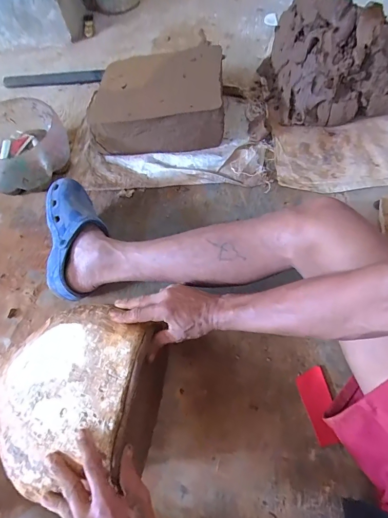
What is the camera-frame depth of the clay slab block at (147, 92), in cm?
82.5
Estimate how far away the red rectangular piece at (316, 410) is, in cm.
51.5
